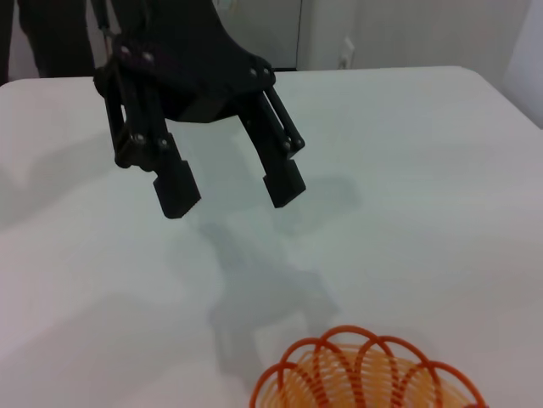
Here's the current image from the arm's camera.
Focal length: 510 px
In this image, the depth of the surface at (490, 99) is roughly 65.5 centimeters.
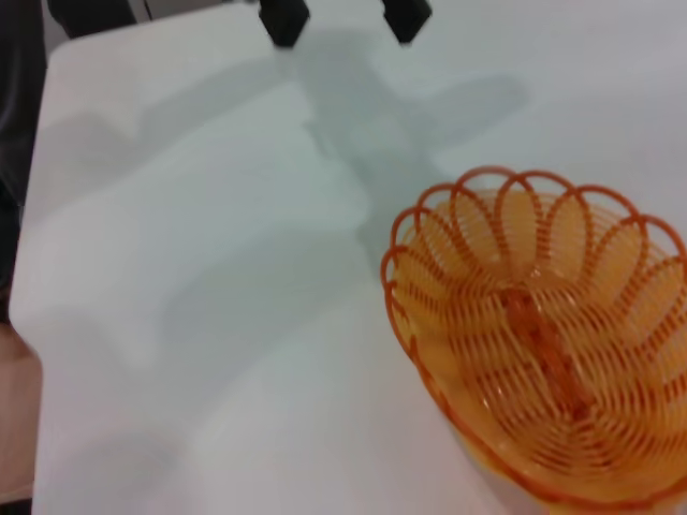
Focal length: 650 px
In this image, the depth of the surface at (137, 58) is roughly 60.0 centimeters.
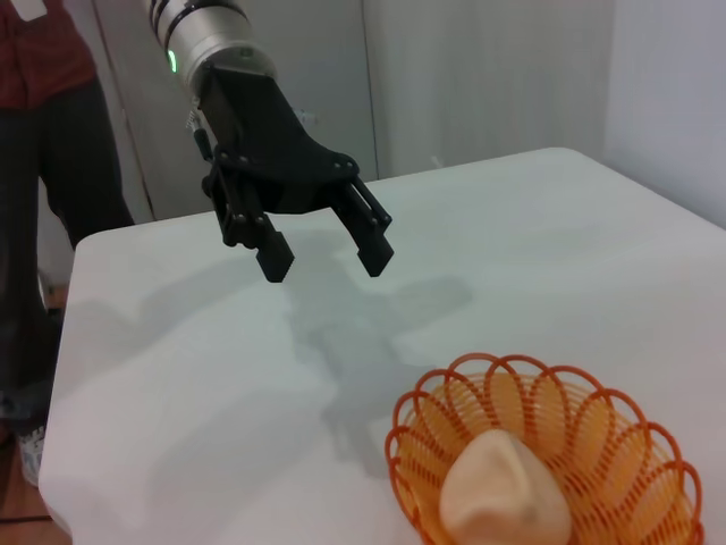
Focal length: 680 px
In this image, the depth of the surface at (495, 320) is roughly 55.6 centimeters.
